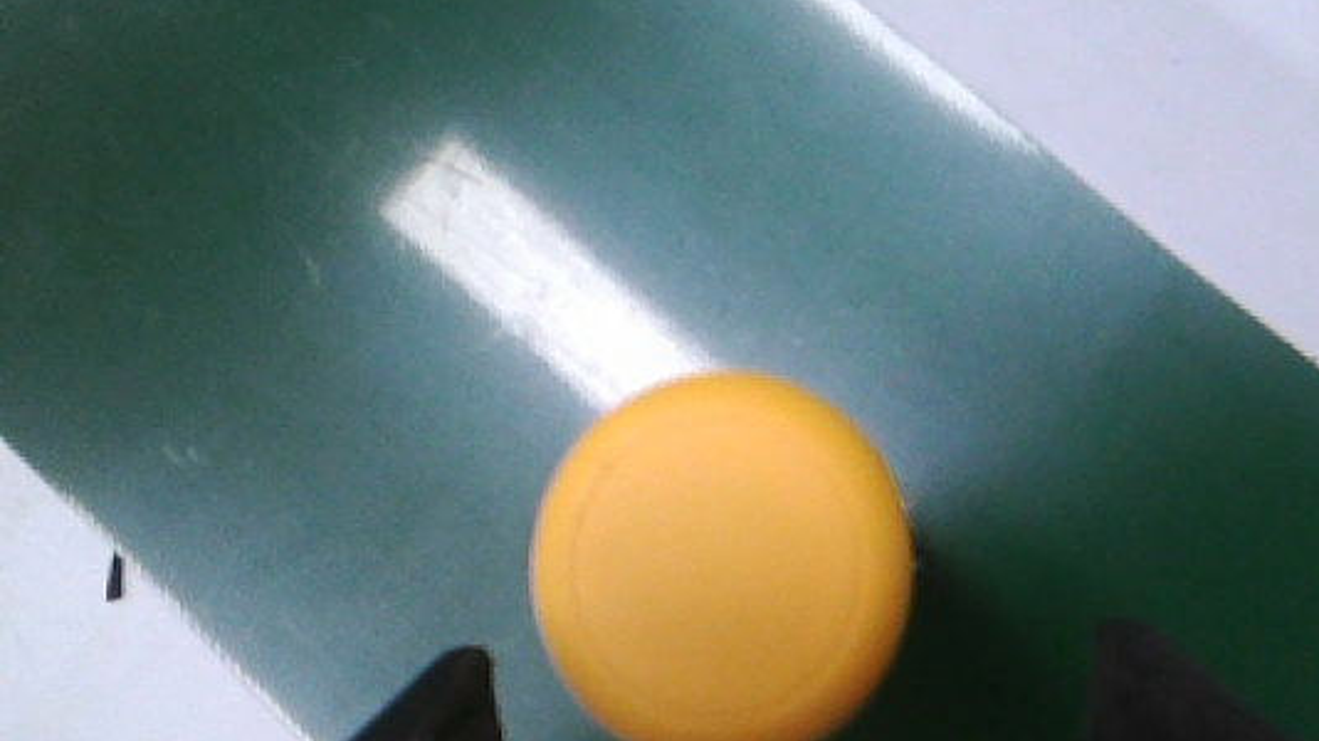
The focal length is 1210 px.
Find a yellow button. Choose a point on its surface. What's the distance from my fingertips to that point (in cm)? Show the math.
Where the fingertips would meet: at (813, 732), depth: about 11.7 cm
Yellow button: at (722, 566), depth: about 12.0 cm
Forward = object depth - fingertip depth = 12.0 - 11.7 = 0.3 cm
Right of the fingertips: about -0.9 cm
Down from the fingertips: about -1.5 cm
Distance = sqrt(forward^2 + right^2 + down^2) = sqrt(0.3^2 + (-0.9)^2 + (-1.5)^2) = 1.8 cm
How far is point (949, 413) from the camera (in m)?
0.19
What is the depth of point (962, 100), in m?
0.20
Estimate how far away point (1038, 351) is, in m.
0.19
